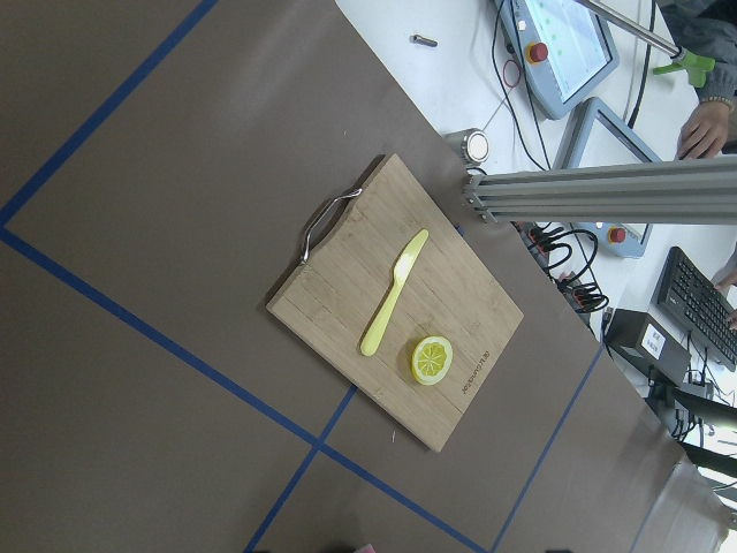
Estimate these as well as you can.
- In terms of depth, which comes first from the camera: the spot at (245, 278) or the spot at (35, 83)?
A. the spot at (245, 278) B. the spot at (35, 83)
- B
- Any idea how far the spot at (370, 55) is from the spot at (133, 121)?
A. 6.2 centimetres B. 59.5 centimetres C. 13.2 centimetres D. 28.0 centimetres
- D
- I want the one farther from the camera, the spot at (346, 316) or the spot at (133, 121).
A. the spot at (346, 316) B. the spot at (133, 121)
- A
